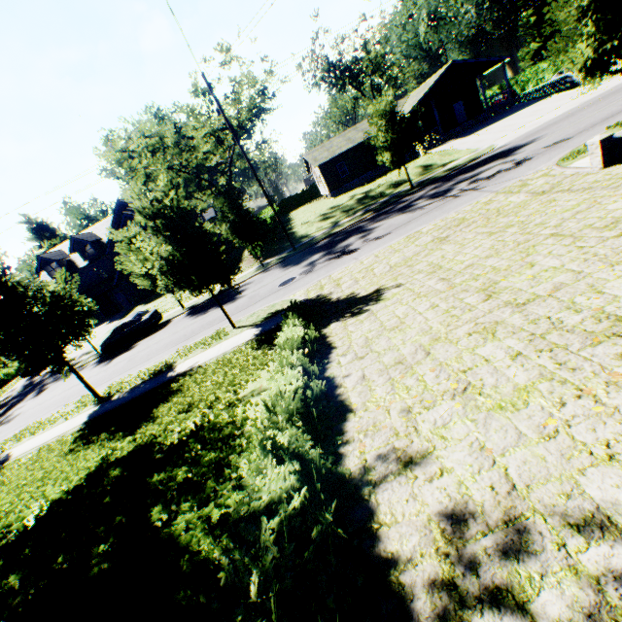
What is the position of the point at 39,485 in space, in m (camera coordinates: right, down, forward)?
(-6.99, 4.49, 8.01)

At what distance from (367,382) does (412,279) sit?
181 inches

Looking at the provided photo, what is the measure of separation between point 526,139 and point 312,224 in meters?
16.7

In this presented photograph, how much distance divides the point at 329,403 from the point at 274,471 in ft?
6.09

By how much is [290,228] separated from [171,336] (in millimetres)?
18575

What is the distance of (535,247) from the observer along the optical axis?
6719mm

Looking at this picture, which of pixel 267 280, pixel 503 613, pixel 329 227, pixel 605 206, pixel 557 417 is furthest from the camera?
pixel 329 227

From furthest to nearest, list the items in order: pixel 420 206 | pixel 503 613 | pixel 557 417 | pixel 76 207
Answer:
1. pixel 76 207
2. pixel 420 206
3. pixel 557 417
4. pixel 503 613

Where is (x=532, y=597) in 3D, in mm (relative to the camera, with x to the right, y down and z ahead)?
(1408, 1823, 1980)

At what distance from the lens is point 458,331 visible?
17.0 ft

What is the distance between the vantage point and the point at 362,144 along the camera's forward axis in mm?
36969

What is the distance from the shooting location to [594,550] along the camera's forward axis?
2.04 m

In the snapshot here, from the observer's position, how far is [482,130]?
2898cm

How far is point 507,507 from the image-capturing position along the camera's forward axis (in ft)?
8.20

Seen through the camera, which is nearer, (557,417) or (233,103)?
(557,417)

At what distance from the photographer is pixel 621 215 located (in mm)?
6145

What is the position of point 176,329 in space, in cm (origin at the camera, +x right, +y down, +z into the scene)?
(-828, 117, 1914)

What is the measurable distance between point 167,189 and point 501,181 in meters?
13.7

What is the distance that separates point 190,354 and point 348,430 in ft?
34.0

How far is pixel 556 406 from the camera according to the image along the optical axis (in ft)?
10.2

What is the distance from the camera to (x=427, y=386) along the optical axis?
432 cm

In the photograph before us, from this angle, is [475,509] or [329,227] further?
[329,227]

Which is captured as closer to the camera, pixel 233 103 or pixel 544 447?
pixel 544 447
